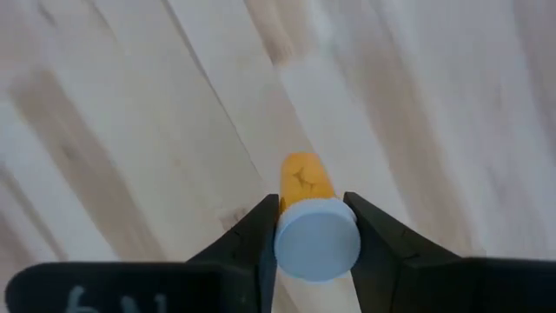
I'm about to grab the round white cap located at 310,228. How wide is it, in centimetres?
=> 2.5 cm
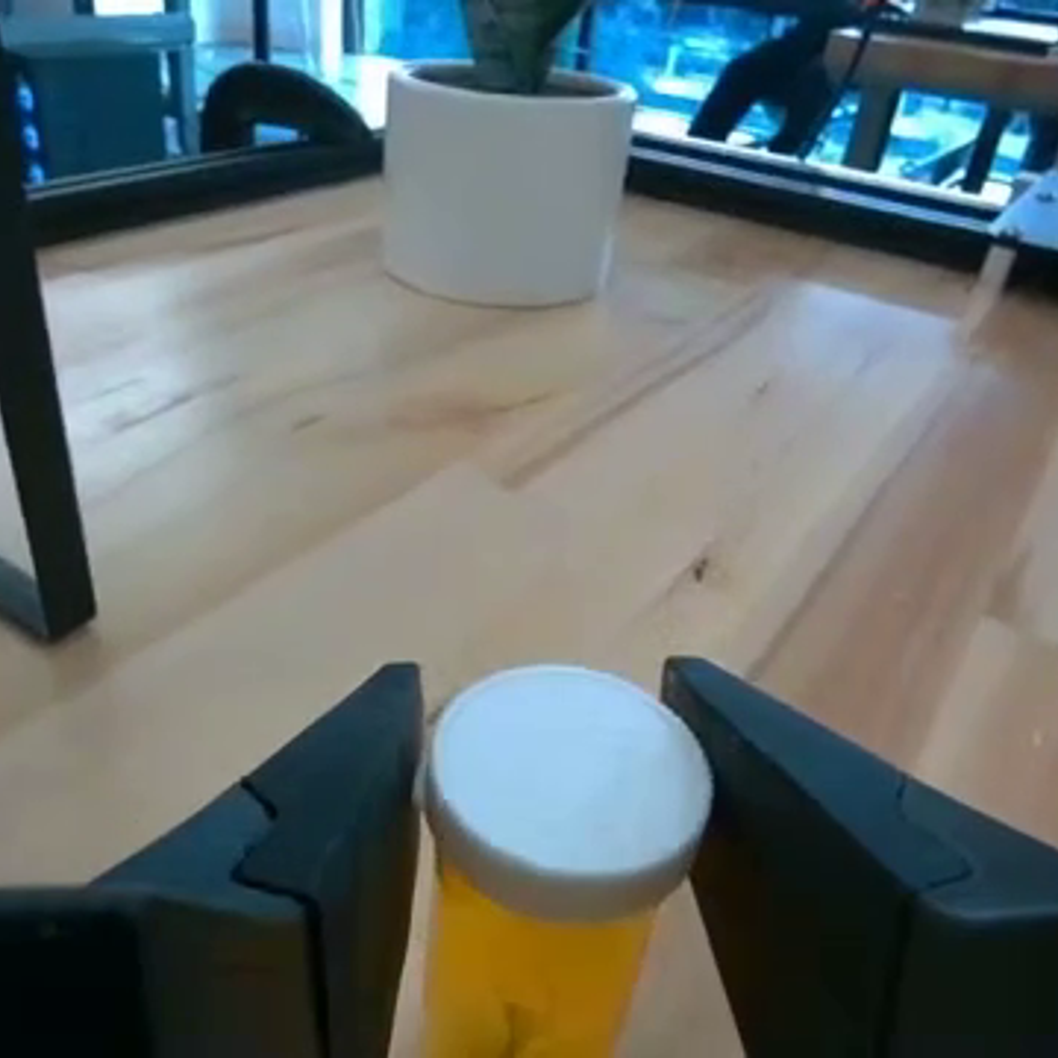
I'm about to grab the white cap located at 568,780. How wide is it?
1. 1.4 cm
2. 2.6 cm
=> 2. 2.6 cm
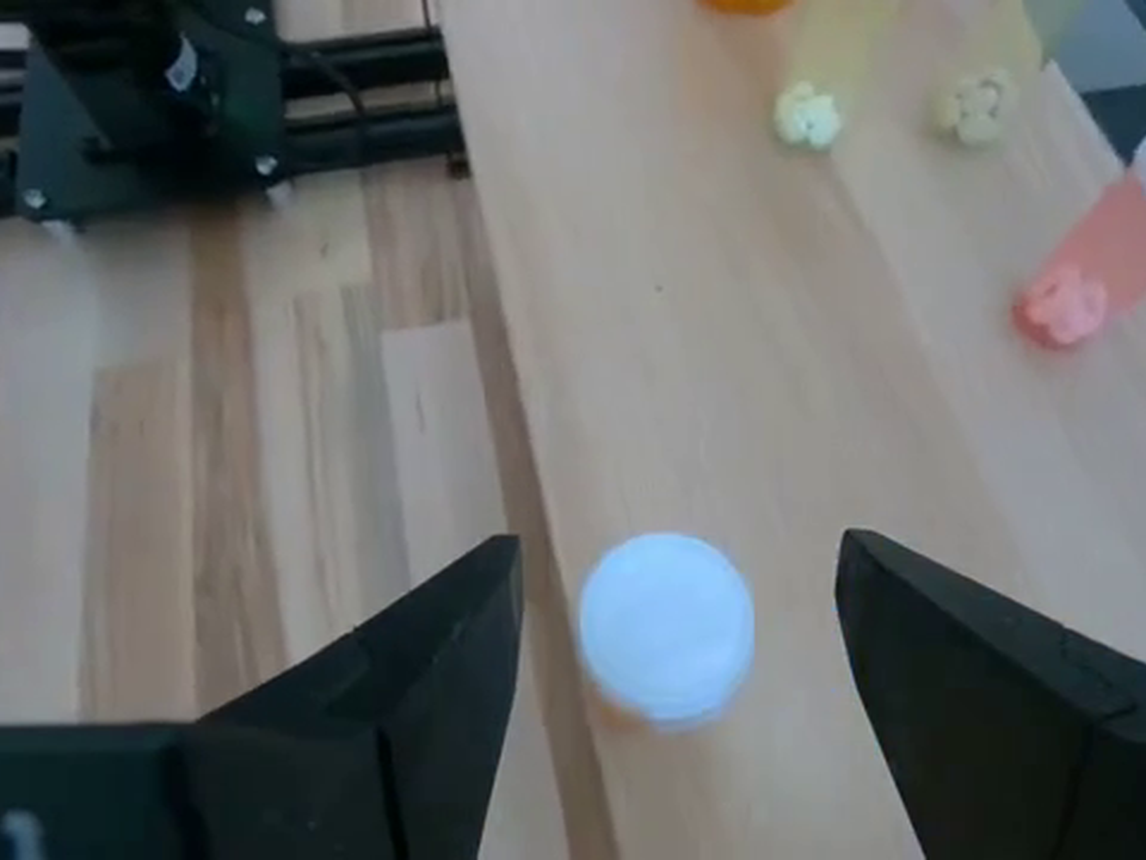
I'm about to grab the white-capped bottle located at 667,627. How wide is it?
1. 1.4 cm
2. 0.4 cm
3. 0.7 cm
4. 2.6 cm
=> 4. 2.6 cm
